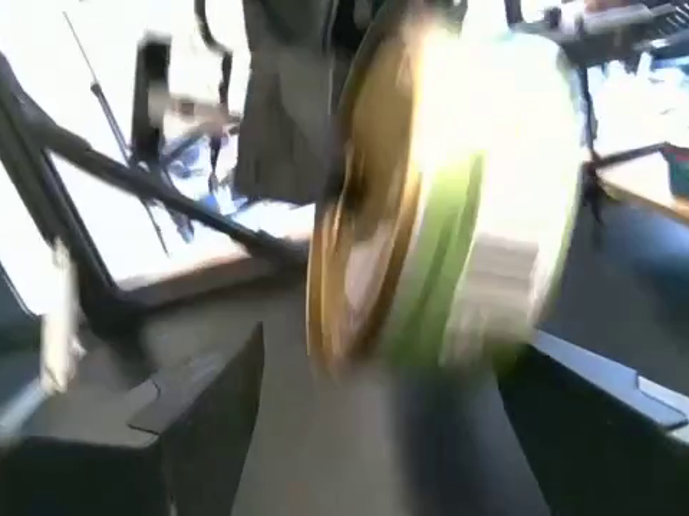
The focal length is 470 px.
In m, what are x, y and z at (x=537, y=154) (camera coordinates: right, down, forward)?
(0.033, -0.018, 0.079)

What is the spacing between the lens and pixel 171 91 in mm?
189

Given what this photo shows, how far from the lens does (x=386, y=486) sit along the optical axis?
228 millimetres

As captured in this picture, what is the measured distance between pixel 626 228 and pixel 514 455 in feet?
0.881

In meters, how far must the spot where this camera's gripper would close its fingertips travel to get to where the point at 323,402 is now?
0.206

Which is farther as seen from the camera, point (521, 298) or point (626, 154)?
point (626, 154)

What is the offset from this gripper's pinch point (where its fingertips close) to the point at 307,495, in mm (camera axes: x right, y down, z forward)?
(-28, 102, 126)

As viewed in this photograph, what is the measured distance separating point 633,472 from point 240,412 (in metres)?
0.064

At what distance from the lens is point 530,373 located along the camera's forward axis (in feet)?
0.290

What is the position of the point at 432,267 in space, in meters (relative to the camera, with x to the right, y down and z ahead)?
(0.015, 0.002, 0.081)

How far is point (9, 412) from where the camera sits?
398mm

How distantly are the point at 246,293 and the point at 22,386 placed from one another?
22.7cm

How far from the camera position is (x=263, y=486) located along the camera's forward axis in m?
0.248

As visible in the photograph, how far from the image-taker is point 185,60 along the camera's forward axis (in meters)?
0.186

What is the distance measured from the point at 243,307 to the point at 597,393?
0.424 metres

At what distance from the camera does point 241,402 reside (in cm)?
8.7

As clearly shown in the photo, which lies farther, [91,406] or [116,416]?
[91,406]

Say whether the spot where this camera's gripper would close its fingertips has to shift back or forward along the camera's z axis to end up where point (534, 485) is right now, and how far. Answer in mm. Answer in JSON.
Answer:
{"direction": "forward", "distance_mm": 98}

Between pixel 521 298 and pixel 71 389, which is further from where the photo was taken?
pixel 71 389

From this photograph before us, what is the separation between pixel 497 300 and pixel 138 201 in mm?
504

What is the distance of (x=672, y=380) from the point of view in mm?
241

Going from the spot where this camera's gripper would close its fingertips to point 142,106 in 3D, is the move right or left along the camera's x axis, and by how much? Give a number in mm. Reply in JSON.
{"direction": "left", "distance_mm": 92}

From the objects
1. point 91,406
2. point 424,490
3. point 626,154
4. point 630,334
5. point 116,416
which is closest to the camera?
point 116,416

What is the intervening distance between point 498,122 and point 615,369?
0.046 metres

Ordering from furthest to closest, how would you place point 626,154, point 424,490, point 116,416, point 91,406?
1. point 626,154
2. point 91,406
3. point 424,490
4. point 116,416

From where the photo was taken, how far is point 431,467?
0.230 m

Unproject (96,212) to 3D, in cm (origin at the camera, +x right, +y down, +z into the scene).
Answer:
(-26.1, -4.8, 48.7)
